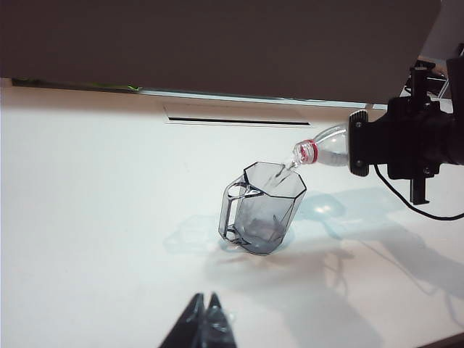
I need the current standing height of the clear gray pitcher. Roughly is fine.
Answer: As it sits, the clear gray pitcher is 10 centimetres tall.
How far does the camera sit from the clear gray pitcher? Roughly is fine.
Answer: The clear gray pitcher is at a depth of 40 centimetres.
